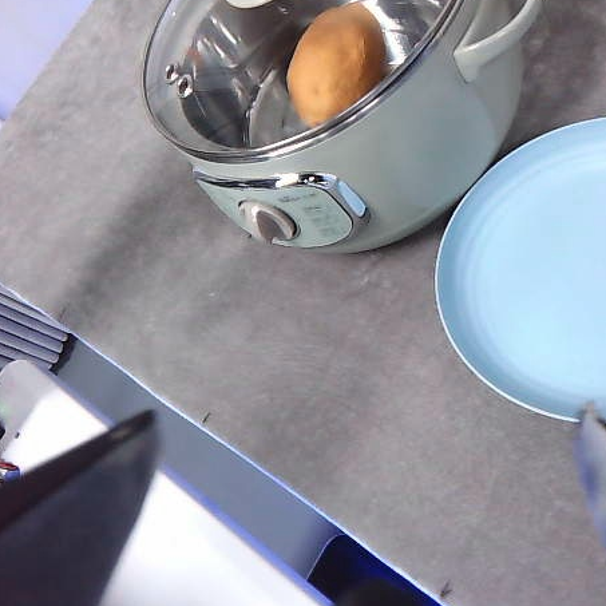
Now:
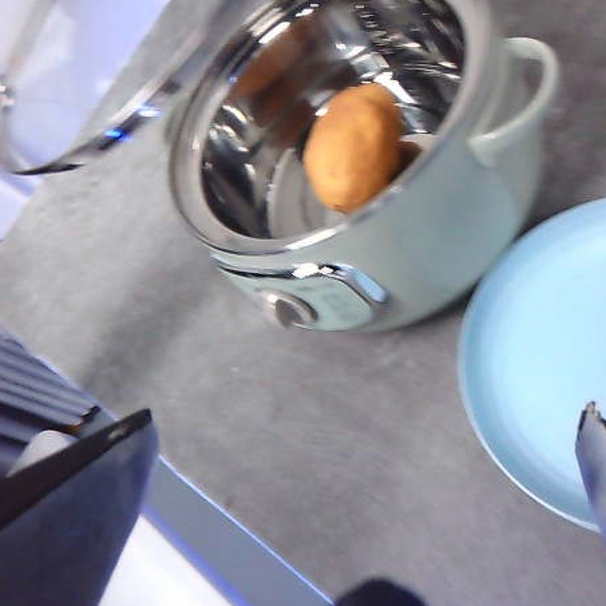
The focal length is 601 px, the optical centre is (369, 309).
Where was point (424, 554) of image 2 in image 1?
[398, 457]
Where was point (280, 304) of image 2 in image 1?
[261, 216]
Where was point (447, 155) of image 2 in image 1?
[432, 63]
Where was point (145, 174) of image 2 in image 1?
[119, 107]
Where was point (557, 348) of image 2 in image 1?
[529, 264]
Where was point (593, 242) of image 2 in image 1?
[567, 165]
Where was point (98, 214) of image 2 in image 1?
[70, 147]
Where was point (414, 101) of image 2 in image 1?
[398, 27]
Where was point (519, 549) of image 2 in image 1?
[489, 448]
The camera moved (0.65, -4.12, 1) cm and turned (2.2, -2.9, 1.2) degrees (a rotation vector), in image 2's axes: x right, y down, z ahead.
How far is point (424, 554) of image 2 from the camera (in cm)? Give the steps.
Same point in image 1: (398, 457)
Lens distortion: small
Without the rotation = (398, 457) rotated by (-2.2, 2.9, -1.2) degrees = (432, 481)
Parallax in y = 481 − 554 = -73 px
Pixels from centre = 481 − 309 = 172 px
Depth = (focal length × move down − pixels from centre × move ahead) ÷ parallax = (601 × (-4.12) − 172 × 1) ÷ (-73) = (-2476.12 − 172) ÷ (-73) = -2648.12 ÷ (-73) = 36.3 cm
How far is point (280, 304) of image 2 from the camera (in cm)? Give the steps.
Same point in image 1: (261, 216)
Lens distortion: small
Without the rotation = (261, 216) rotated by (-2.2, 2.9, -1.2) degrees = (291, 242)
Parallax in y = 242 − 304 = -62 px
Pixels from centre = 242 − 309 = -67 px
Depth = (focal length × move down − pixels from centre × move ahead) ÷ parallax = (601 × (-4.12) − (-67) × 1) ÷ (-62) = (-2476.12 − (-67)) ÷ (-62) = -2409.12 ÷ (-62) = 38.9 cm
